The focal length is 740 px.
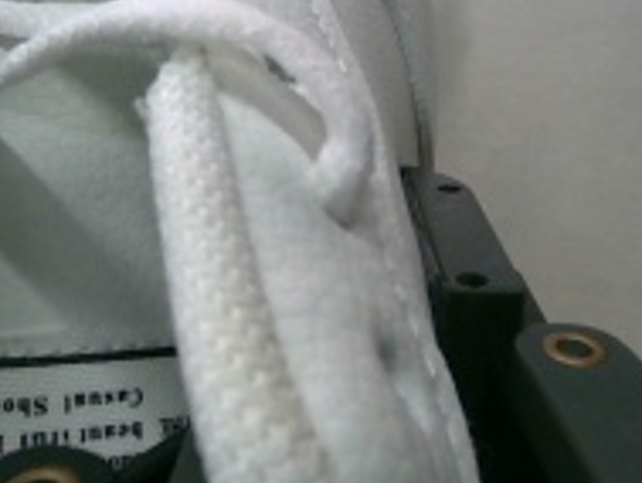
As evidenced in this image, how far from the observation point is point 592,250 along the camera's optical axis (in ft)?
0.678

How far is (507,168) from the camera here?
24.2 centimetres

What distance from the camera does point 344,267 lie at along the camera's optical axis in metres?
0.069

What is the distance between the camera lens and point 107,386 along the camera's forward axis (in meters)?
0.094

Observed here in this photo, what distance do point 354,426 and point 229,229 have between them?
0.068 feet

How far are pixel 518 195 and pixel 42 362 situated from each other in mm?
172

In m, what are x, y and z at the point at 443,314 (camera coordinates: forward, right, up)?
(0.083, 0.014, -0.008)

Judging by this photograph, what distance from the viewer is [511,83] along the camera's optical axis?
0.268 meters

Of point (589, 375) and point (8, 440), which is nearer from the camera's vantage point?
point (589, 375)

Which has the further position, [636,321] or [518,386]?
[636,321]

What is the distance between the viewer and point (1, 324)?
9.4cm

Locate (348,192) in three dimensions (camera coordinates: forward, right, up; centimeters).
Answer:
(7.5, 0.3, 0.5)

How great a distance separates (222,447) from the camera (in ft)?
0.190

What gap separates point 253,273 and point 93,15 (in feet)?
0.125

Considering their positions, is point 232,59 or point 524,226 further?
point 524,226

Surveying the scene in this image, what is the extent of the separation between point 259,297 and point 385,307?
0.042ft

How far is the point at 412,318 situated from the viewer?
7.5cm

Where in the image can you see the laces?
(249, 290)
